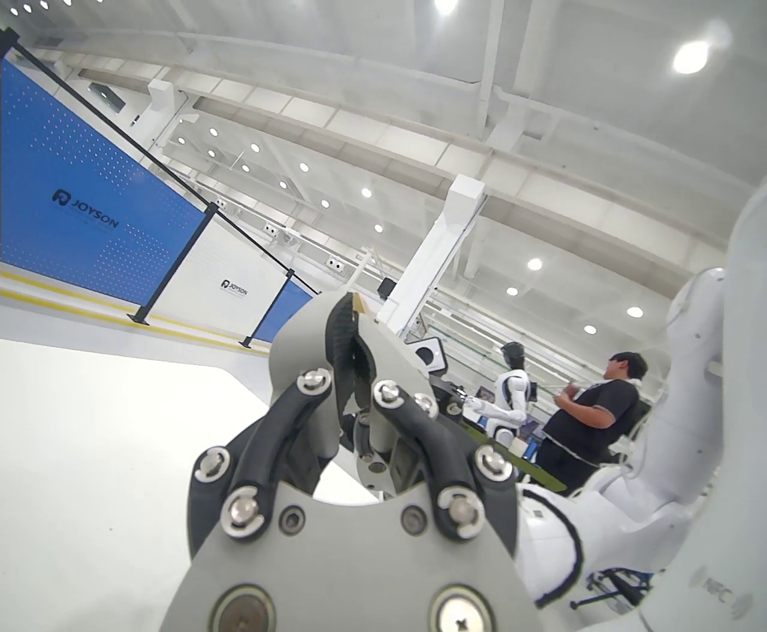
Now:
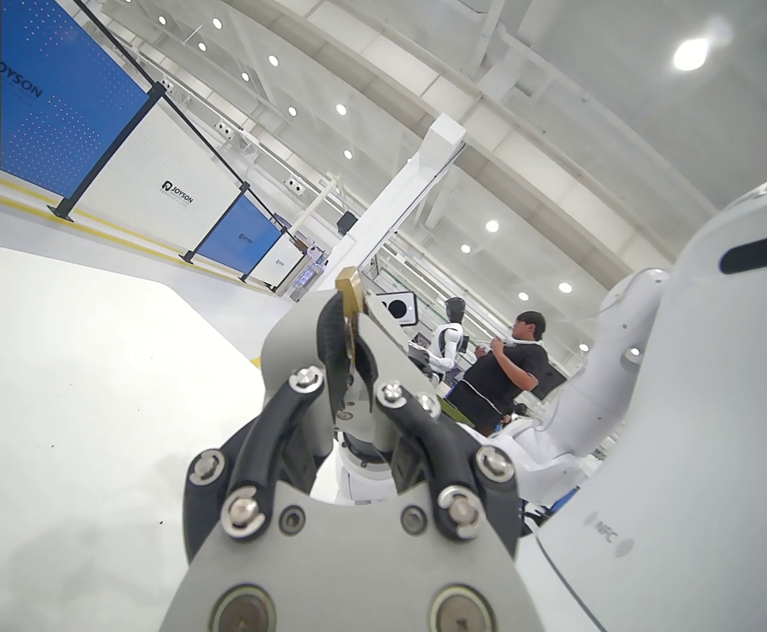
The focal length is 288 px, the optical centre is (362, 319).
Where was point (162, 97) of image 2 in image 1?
[215, 213]
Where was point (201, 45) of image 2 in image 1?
[244, 167]
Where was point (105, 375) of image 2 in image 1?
[163, 458]
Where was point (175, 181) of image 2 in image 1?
[232, 278]
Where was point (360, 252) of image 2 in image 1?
[404, 313]
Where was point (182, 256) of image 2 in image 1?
[241, 342]
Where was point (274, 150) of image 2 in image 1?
[314, 238]
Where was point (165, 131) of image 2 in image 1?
[221, 240]
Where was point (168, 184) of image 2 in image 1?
[226, 282]
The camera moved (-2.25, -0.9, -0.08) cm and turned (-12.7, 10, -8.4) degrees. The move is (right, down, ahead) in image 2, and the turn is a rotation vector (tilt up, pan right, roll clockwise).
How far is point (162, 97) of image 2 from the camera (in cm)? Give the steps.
Same point in image 1: (215, 213)
Lens distortion: too large to triangulate
Depth ≈ 190.0 cm
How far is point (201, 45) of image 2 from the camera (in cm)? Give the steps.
Same point in image 1: (244, 167)
Lens distortion: too large to triangulate
Depth ≈ 549.6 cm
